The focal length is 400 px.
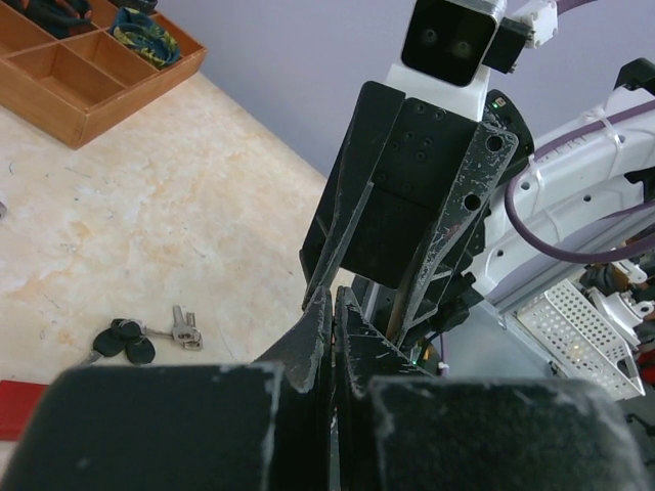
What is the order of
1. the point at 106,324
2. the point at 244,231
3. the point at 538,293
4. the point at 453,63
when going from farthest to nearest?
the point at 538,293, the point at 244,231, the point at 106,324, the point at 453,63

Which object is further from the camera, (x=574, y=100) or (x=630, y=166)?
(x=574, y=100)

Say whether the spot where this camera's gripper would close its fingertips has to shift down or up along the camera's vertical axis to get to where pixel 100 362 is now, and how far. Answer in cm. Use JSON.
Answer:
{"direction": "down", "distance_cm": 7.2}

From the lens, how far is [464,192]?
18.9 centimetres

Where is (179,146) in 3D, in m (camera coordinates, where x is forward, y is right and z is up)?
(0.541, -0.208, 0.135)

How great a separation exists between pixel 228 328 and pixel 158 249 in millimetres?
111

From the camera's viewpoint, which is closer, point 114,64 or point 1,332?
point 1,332

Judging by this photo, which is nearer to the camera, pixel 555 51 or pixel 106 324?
pixel 106 324

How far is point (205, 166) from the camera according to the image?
548 mm

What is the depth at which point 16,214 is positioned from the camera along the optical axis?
343 millimetres

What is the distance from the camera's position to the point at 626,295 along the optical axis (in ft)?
4.099

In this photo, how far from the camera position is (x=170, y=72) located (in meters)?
0.559

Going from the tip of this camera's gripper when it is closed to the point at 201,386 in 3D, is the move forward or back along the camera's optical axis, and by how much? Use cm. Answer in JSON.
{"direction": "back", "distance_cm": 11.6}

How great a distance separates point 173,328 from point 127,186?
18.0cm

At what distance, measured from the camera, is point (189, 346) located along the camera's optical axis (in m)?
0.364

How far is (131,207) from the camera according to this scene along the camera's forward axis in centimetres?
42.6

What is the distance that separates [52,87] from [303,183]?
1.198ft

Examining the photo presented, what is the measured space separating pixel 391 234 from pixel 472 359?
20.33 inches

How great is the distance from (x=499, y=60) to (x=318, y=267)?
0.139m

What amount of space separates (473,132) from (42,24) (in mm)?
504

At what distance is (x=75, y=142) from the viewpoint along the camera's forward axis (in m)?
0.421

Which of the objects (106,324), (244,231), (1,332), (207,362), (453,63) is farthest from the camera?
(244,231)

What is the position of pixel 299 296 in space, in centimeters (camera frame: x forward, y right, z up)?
(50.1, -4.2, -6.3)

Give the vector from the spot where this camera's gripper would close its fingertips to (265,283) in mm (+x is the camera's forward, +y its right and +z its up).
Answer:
(329, -81, -26)

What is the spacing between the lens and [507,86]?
663mm

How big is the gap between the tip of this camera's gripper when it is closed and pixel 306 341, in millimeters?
57

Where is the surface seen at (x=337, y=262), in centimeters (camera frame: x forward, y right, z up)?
(17.2, 0.2, -0.7)
